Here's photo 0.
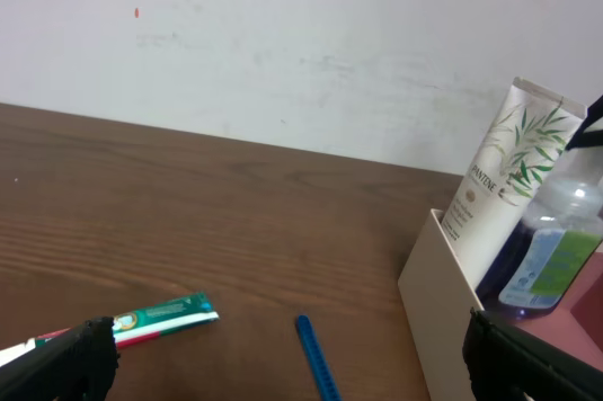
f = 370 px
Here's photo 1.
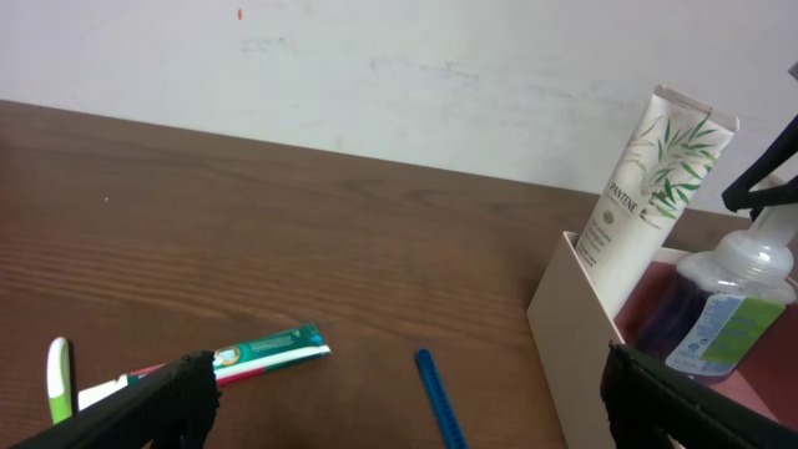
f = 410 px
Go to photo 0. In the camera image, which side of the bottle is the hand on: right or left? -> left
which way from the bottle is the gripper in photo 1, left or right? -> left
